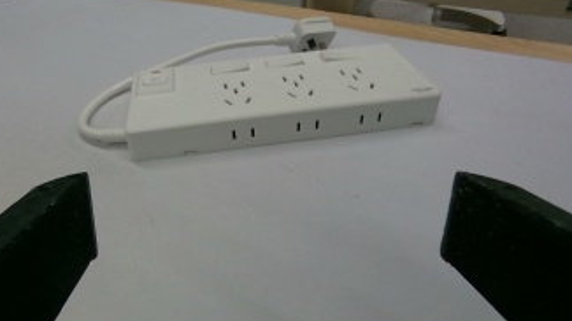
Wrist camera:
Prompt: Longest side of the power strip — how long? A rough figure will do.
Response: 21 centimeters

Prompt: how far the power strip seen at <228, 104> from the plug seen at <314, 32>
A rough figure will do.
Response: 13 centimeters

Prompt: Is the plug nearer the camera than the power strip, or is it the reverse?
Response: The power strip

